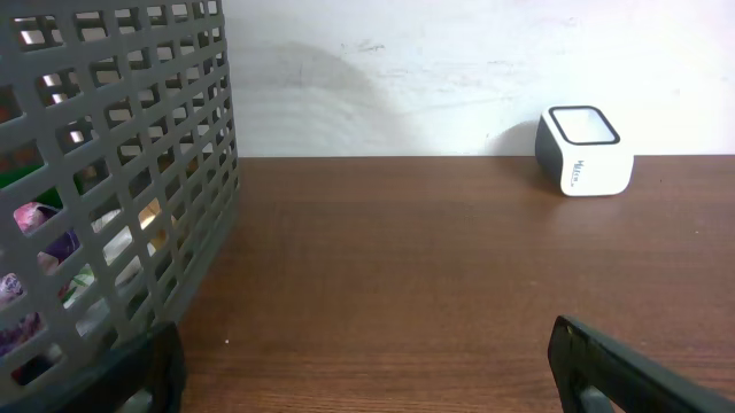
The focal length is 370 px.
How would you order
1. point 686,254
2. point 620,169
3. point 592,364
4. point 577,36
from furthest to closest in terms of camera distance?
point 577,36 > point 620,169 > point 686,254 > point 592,364

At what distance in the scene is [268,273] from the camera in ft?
1.230

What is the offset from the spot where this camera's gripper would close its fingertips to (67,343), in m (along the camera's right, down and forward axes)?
(-0.140, 0.030, 0.078)

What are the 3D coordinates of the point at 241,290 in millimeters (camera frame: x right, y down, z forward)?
(-121, 79, 354)

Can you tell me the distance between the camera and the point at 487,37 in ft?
1.716

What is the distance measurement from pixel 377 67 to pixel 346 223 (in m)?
0.253

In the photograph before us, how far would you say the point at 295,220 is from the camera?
460 millimetres

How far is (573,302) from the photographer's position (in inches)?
12.99

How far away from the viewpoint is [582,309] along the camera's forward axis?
0.322 meters

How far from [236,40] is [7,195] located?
475 millimetres

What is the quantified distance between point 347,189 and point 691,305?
389 millimetres

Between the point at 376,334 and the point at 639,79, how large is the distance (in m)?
0.537

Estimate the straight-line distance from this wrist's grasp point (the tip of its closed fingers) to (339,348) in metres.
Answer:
0.216

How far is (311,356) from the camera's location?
0.946ft

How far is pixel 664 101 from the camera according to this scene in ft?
1.808

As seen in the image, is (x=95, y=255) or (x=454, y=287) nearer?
(x=95, y=255)

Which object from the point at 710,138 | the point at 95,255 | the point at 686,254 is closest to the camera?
the point at 95,255

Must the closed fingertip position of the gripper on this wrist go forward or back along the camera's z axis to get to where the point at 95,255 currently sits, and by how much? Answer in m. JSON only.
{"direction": "forward", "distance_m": 0.095}

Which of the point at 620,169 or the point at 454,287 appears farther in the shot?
the point at 620,169

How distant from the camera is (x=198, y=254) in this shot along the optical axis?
1.133ft

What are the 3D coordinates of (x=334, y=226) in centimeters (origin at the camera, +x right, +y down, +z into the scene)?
(-4.1, 2.3, 44.5)

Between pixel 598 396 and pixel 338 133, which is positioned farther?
pixel 338 133

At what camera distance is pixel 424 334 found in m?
0.304

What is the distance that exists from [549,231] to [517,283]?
0.354 ft

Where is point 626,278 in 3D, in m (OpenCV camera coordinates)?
(0.247, 0.068, 0.354)

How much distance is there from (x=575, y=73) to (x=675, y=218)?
0.240 metres

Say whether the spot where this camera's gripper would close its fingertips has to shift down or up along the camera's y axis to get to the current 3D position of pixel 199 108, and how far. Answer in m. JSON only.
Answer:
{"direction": "up", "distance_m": 0.119}
